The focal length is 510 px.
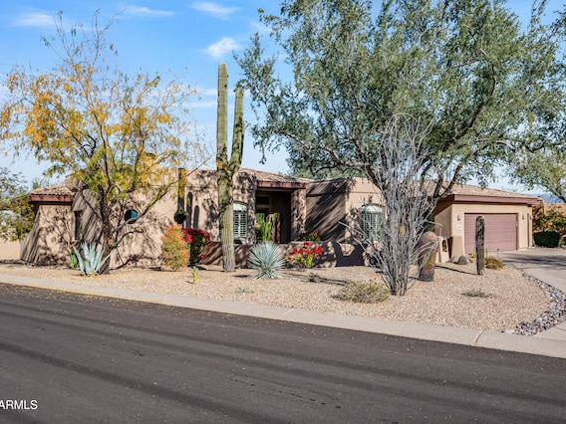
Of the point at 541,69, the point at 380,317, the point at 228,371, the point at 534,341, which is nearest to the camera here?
the point at 228,371

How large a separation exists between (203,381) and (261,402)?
991 millimetres

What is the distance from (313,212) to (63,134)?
521 inches

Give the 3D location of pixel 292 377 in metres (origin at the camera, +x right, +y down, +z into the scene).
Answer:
(0.12, 2.05, 6.36)

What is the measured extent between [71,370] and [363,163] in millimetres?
13021

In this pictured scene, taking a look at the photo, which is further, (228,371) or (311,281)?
(311,281)

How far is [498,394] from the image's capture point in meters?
5.79

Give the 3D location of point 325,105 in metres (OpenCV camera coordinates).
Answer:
(1.38, -3.50, 16.79)

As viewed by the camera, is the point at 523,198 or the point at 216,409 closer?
the point at 216,409

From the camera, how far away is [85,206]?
22974 mm

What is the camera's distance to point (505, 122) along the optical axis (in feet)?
50.6

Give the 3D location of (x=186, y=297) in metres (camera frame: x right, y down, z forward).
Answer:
(-2.44, 2.17, 13.10)

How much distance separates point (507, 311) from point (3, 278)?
1555 centimetres

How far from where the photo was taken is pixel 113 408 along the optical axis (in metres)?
5.17

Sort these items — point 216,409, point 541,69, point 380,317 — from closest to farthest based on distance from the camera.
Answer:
1. point 216,409
2. point 380,317
3. point 541,69

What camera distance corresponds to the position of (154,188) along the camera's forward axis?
20.6 m

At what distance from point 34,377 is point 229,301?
663 centimetres

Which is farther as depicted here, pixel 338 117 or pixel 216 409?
pixel 338 117

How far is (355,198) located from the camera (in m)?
25.2

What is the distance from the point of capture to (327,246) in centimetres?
2091

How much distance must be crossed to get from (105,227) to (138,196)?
300cm

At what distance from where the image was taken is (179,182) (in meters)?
19.6

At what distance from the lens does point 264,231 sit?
21.1 m
